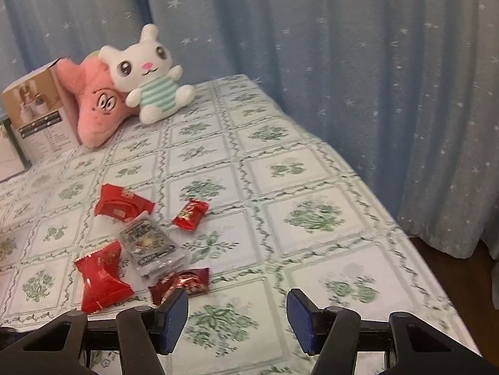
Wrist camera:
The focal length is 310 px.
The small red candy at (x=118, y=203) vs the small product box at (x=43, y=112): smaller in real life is the small red candy.
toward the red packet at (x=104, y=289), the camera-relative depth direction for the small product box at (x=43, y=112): closer
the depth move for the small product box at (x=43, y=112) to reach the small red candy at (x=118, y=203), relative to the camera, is closer
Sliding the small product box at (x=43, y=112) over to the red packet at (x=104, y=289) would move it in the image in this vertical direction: down.
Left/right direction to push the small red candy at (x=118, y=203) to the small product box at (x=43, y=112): left.
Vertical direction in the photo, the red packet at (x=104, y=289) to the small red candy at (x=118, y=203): up.
